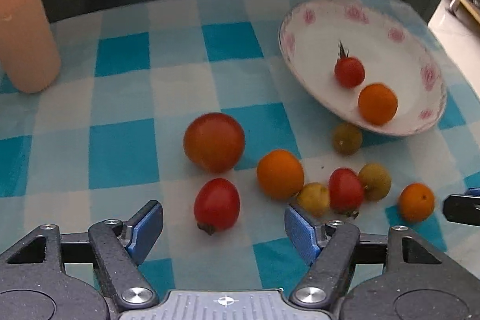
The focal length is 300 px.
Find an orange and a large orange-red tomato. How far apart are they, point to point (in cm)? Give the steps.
Orange: pixel (280, 170), depth ≈ 19.7 cm
Large orange-red tomato: pixel (214, 141), depth ≈ 19.6 cm
Offset in the image plane ≈ 4.8 cm
Depth offset = 19.7 - 19.6 = 0.1 cm
Straight-line distance = √(offset in the image plane² + depth offset²) = √(4.8² + 0.1²) = 4.8 cm
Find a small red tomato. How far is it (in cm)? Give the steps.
Pixel: (216, 205)
Opposite edges: (208, 181), (224, 229)
Span in the image = √((224 - 208)² + (229 - 181)²) = 51 px
Actual span ≈ 3.4 cm
Depth = focal length · actual span / span in the image = 300 · 3.4 / 51 = 20.0 cm
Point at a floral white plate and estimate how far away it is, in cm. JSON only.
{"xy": [393, 56], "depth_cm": 28.8}
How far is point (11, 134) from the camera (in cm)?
21.9
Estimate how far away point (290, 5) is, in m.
0.327
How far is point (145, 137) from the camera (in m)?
0.232
